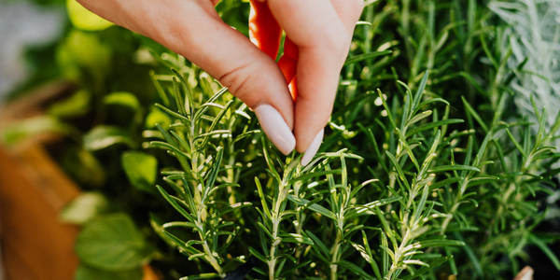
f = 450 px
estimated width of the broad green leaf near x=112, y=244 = 38 millimeters.
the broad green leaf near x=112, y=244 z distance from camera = 222 millimeters.
